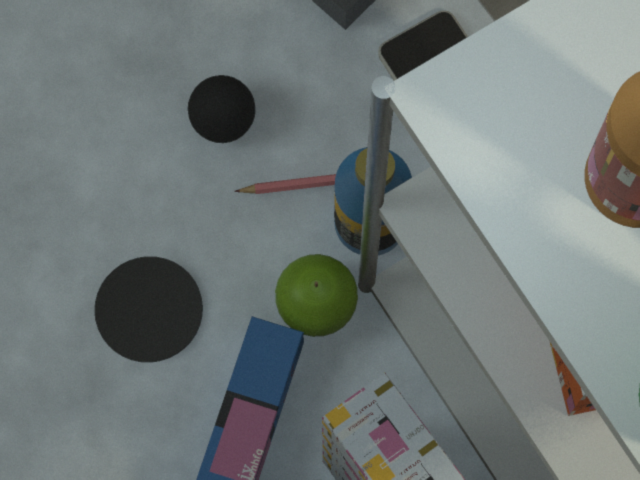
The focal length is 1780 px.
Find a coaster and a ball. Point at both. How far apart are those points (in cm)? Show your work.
Coaster: at (148, 309), depth ~ 146.6 cm
Ball: at (221, 109), depth ~ 145.9 cm
Difference across the image ~ 17.5 cm
Depth difference = 146.6 - 145.9 = 0.7 cm
Straight-line distance = sqrt(difference across the image**2 + depth difference**2) = sqrt(17.5**2 + 0.7**2) = 17.5 cm
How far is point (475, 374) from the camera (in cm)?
144.1
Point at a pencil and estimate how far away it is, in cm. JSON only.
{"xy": [289, 184], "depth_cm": 149.0}
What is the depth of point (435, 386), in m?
1.441
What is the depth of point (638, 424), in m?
0.976
